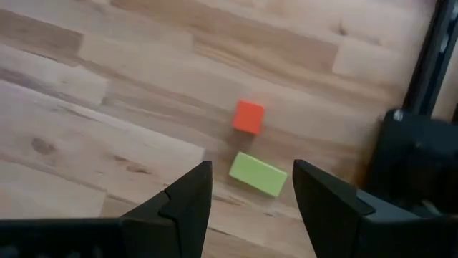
Question: Looking at the picture, is the lime green bar to the right or to the left of the fingertips?
a: left
b: right
Answer: b: right

Question: To place the loose red cube near 249,117 at the lime green bar, would a person move it down or up in the picture?
a: down
b: up
Answer: a: down

